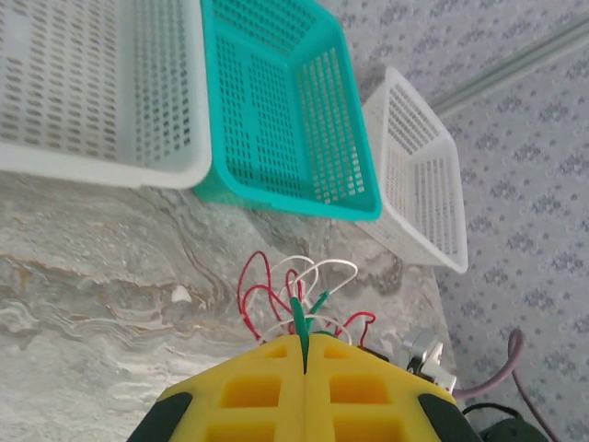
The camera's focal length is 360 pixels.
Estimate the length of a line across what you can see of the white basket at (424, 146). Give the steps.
Actual span ~ 35.5 cm
Edge pixels: (412, 87), (412, 263)
Span in pixels = 263 - 87 = 176 px
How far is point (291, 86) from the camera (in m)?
0.607
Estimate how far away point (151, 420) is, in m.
0.056
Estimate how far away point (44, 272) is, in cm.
29.4
